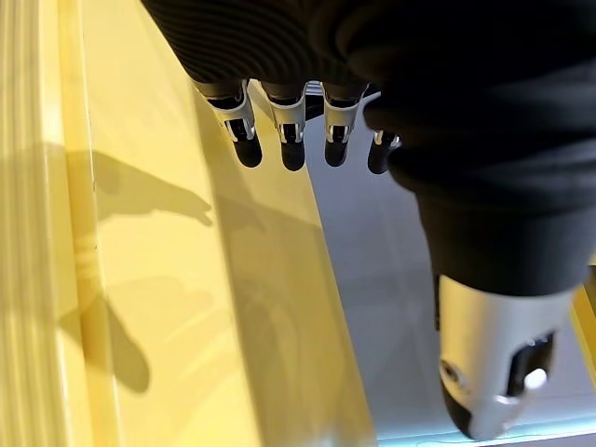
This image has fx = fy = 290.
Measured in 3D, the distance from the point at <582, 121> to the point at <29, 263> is 0.165 metres.
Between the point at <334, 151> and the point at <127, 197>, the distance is 0.116 metres.
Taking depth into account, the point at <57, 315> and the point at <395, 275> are 0.556 metres apart.
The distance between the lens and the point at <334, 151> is 0.177 metres.
